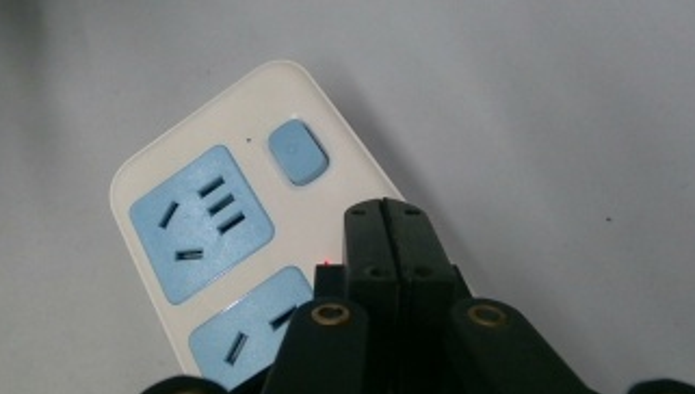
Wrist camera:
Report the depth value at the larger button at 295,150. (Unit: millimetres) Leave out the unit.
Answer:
125
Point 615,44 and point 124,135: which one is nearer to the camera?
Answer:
point 615,44
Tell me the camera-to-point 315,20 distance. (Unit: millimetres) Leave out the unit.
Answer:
176
